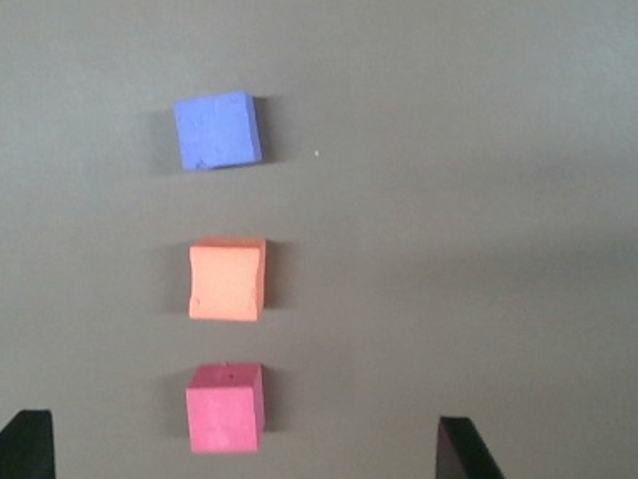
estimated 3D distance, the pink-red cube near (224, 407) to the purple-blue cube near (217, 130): 24.0 centimeters.
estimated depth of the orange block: 56.4 centimeters.
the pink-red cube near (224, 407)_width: 6.8 centimeters.
